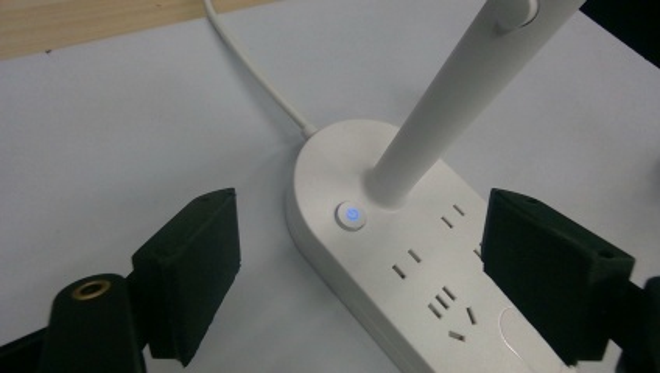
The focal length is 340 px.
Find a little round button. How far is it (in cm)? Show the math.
Position in the image: (349, 213)
Opposite edges: (335, 216), (365, 216)
Size in pixels = 365 - 335 = 30 px
Physical size ~ 1.5 cm
Distance = focal length * physical size / size in pixels = 340 * 1.5 / 30 = 17.0 cm
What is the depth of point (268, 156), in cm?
21.4
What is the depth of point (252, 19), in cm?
27.5
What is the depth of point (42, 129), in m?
0.187
